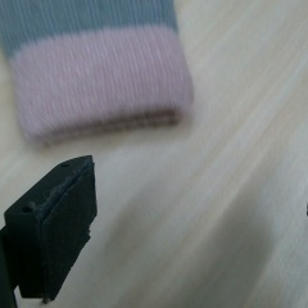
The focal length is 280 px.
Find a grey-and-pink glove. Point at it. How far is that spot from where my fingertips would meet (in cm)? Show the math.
Where the fingertips would meet: pixel (202, 172), depth: about 11.4 cm
Grey-and-pink glove: pixel (99, 71), depth: about 12.8 cm
Ahead = object depth - fingertip depth = 12.8 - 11.4 = 1.4 cm
Right of the fingertips: about -4.6 cm
Down from the fingertips: about -4.6 cm
Straight-line distance = sqrt(ahead^2 + right^2 + down^2) = sqrt(1.4^2 + (-4.6)^2 + (-4.6)^2) = 6.7 cm
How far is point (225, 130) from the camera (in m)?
0.139
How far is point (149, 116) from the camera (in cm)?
12.9
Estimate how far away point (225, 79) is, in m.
0.150
